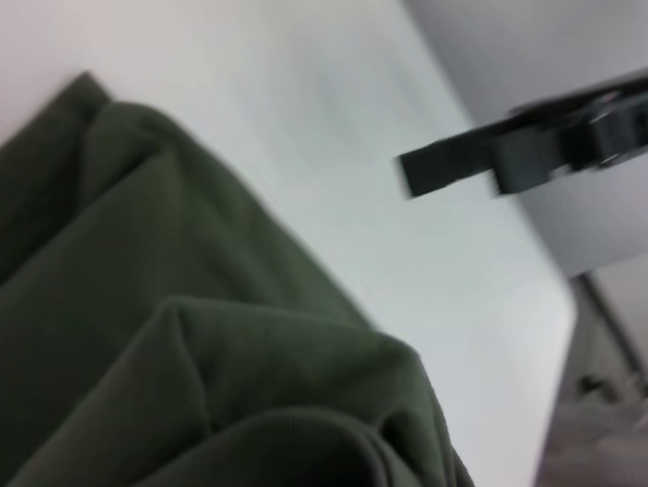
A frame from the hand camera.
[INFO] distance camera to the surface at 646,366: 106.3 in.
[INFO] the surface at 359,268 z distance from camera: 15.6 in.
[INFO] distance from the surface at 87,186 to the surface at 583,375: 95.5 in.
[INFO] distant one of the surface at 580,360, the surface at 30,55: The surface at 580,360.
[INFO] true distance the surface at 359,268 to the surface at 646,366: 105.3 in.
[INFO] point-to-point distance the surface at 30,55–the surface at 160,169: 2.7 in.
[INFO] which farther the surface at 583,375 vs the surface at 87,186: The surface at 583,375.
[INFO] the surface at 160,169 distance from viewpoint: 11.5 in.
